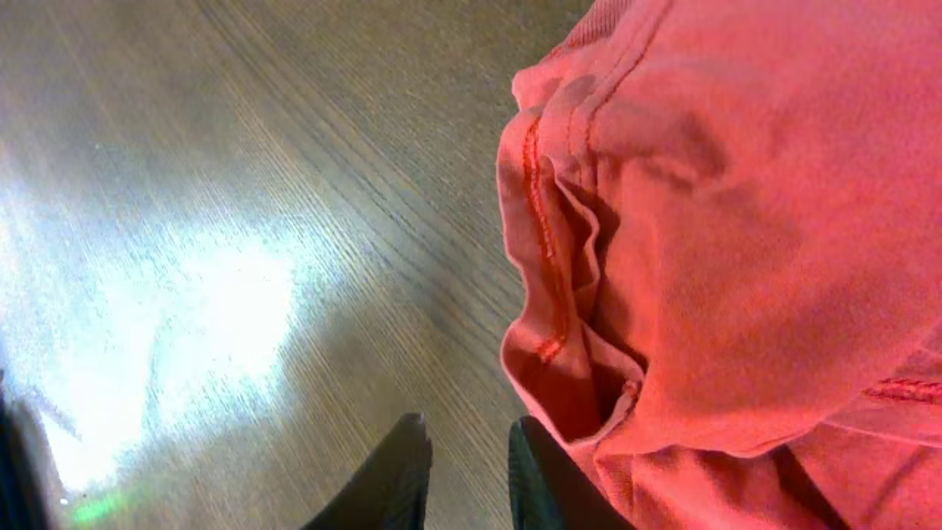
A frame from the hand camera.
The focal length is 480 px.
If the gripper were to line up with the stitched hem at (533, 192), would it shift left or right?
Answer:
Should be right.
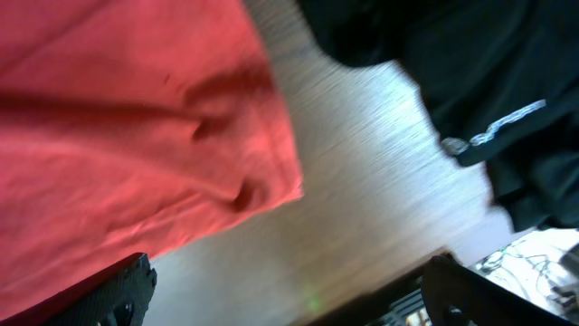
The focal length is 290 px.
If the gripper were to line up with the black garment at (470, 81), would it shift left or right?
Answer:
Should be right.
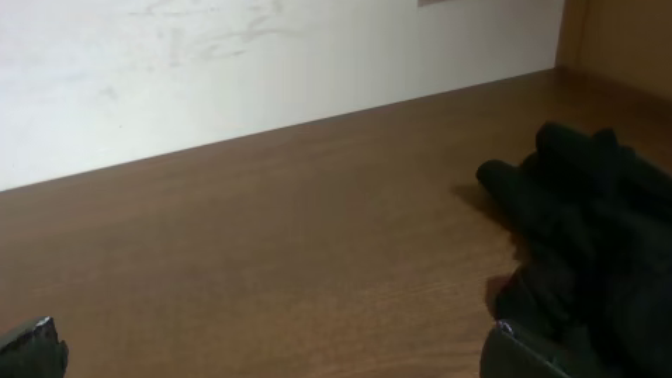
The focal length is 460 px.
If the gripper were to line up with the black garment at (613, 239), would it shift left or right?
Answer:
Should be right.
